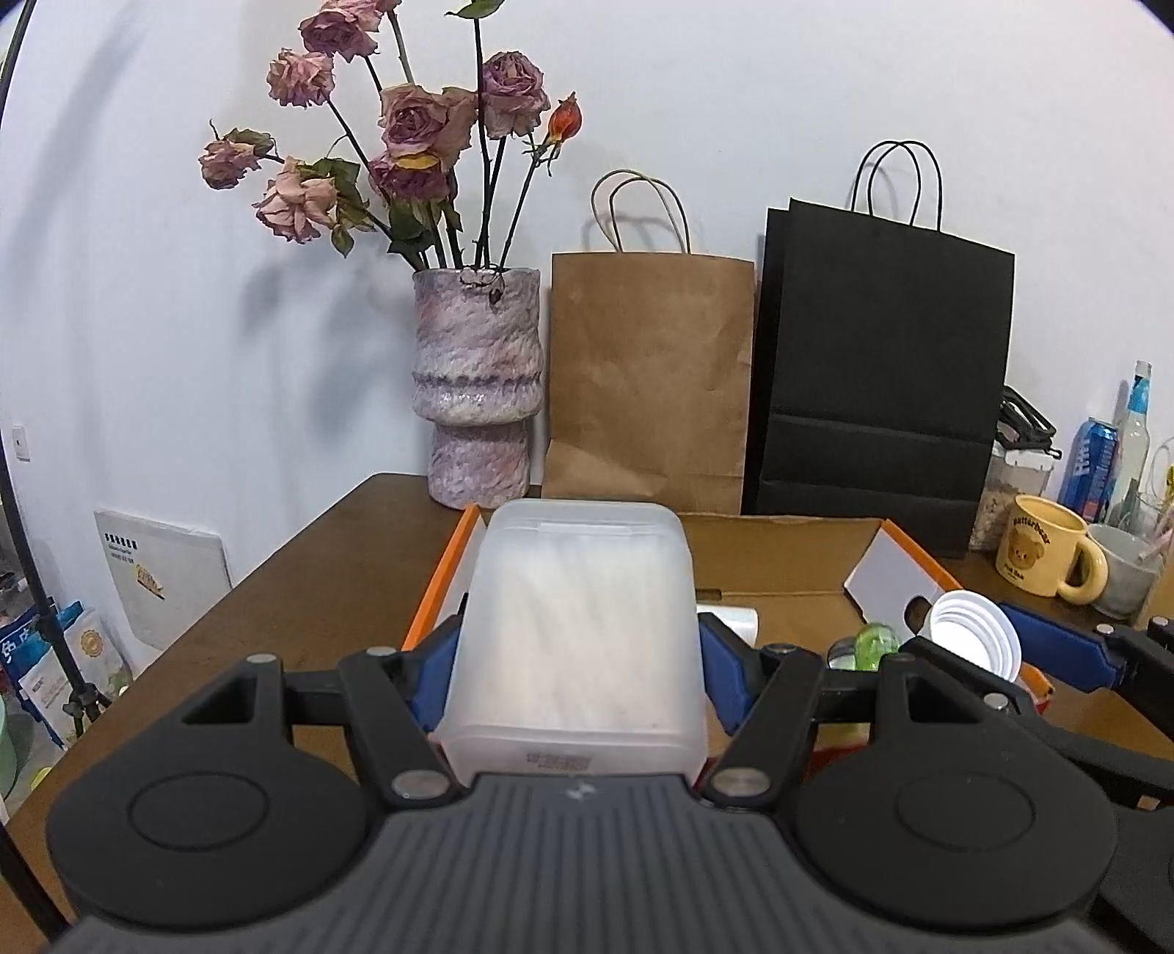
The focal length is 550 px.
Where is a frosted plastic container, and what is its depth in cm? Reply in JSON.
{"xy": [577, 671], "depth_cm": 11.5}
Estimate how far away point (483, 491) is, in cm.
54.8
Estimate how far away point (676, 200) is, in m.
0.511
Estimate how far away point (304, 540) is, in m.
0.473
